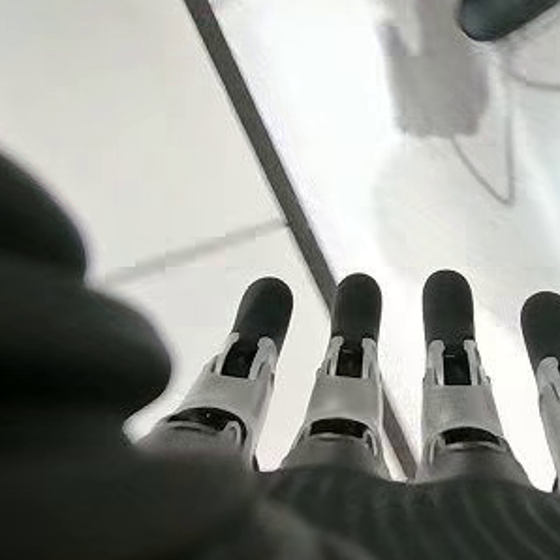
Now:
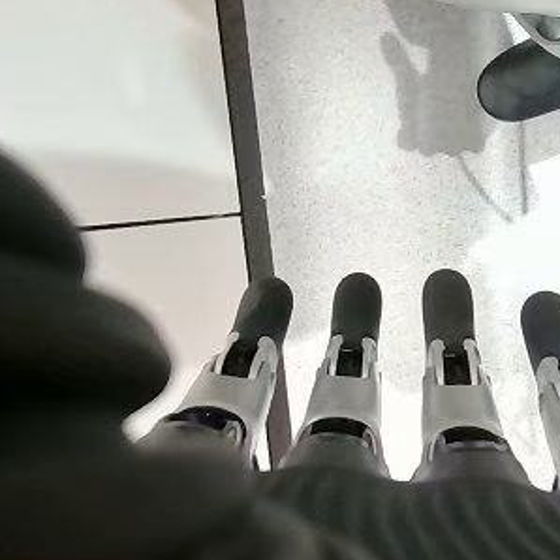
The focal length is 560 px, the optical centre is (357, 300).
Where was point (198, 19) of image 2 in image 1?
[184, 54]
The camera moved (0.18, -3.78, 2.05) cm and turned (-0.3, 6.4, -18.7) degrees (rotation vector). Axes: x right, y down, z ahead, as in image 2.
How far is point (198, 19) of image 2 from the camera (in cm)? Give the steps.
Same point in image 1: (184, 54)
Lens distortion: small
With the camera's turn undone = (184, 54) rotated by (0.3, -6.4, 18.7) degrees = (207, -12)
Shift in y = -12 - 19 = -31 px
Pixels from centre = -12 - 300 = -312 px
Depth = (focal length * move down - pixels from centre * move ahead) / shift = (560 * (-3.78) - (-312) * 2.05) / (-31) = (-2116.8 - (-639.6)) / (-31) = -1477.2 / (-31) = 47.7 cm
